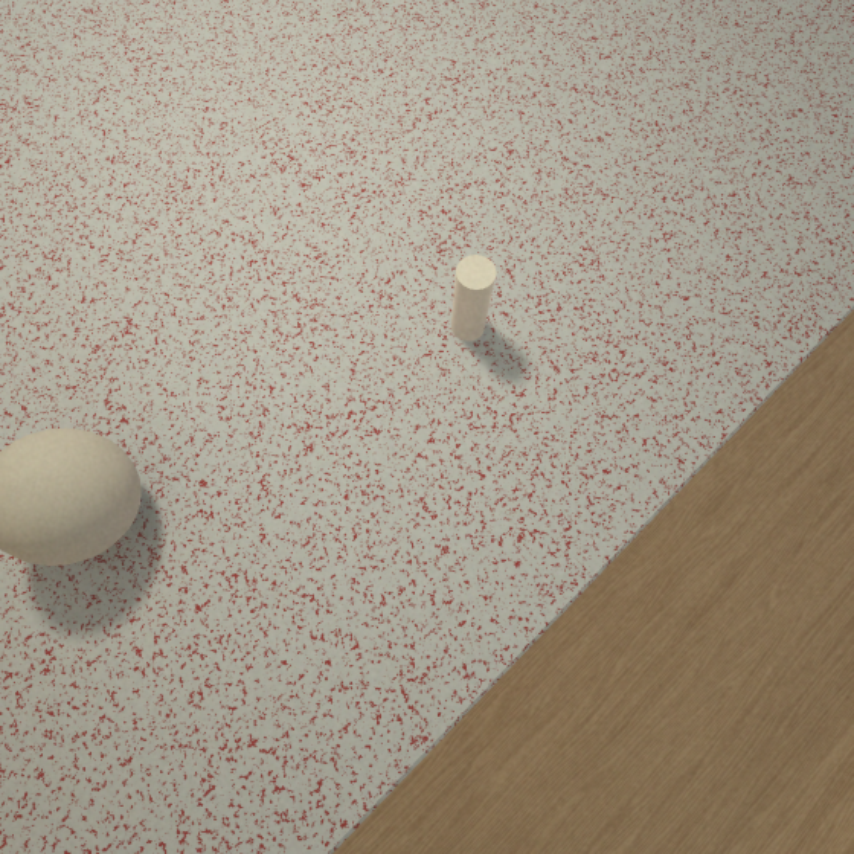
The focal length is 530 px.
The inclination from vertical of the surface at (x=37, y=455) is 66°.
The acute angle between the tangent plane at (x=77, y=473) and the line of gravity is 50°.
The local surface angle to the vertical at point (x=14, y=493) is 81°.
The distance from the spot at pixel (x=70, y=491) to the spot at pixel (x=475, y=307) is 21.3 cm.
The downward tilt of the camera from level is 72°.
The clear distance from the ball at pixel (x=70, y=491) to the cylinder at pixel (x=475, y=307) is 19.0 cm.
